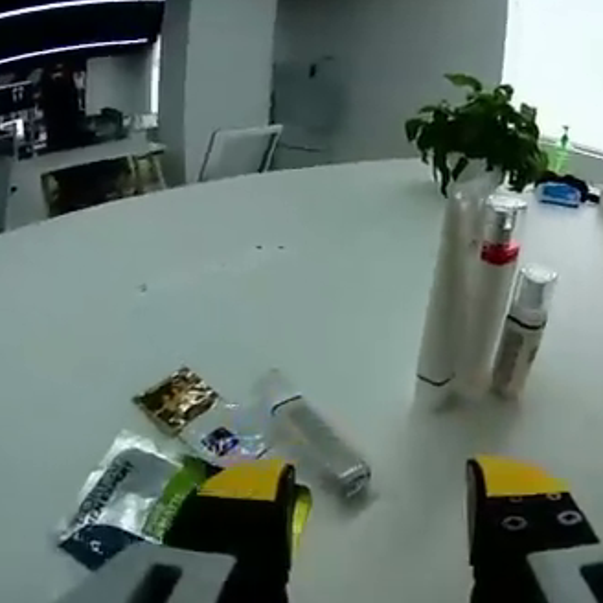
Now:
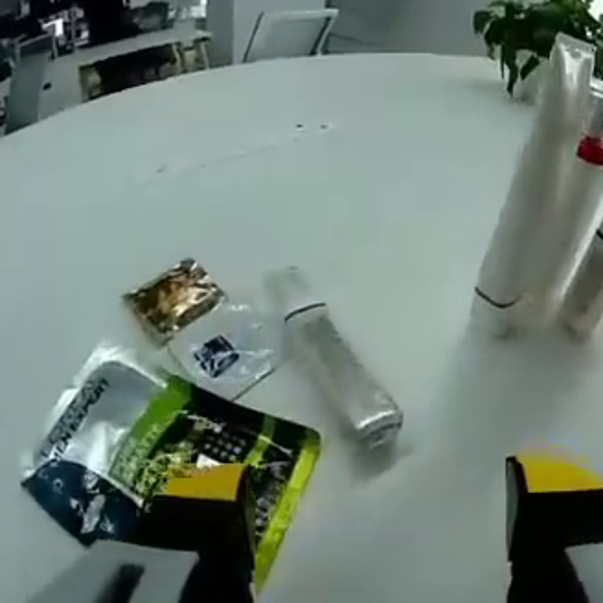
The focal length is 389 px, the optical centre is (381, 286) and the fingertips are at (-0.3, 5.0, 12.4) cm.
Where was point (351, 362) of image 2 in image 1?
[327, 435]
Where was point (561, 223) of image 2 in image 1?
[479, 312]
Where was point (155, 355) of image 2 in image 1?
[169, 443]
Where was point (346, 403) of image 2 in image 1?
[328, 460]
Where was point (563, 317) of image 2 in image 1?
[493, 384]
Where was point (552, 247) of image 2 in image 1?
[475, 332]
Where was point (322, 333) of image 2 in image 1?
[303, 417]
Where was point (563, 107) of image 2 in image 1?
[463, 232]
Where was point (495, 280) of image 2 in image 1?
[430, 364]
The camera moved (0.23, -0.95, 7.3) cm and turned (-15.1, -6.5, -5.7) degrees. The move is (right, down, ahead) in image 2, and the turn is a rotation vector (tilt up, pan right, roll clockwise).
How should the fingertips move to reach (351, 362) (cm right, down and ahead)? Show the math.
In image 1: (327, 435)
Lens distortion: too large to triangulate
Depth by eye ≈ 19.4 cm
Right of the camera = (x − centre x) × depth / focal length = (351 − 381) × 19.4 / 389 = -1.5 cm
Down from the camera = (y − centre y) × depth / focal length = (362 − 286) × 19.4 / 389 = 3.8 cm
Offset = (right, down, depth) − fingertips = (-1.5, 3.8, 19.4) − (-0.3, 5.0, 12.4) = (-1.2, -1.2, 7.0) cm
Between the fingers? no
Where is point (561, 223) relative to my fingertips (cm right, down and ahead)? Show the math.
In image 1: (479, 312)
Lens distortion: too large to triangulate
Depth by eye ≈ 23.5 cm
Right of the camera ≈ 11.9 cm
Down from the camera ≈ -4.1 cm
Offset = (right, down, depth) − fingertips = (11.9, -4.1, 23.5) − (-0.3, 5.0, 12.4) = (12.2, -9.1, 11.1) cm
Between the fingers? no
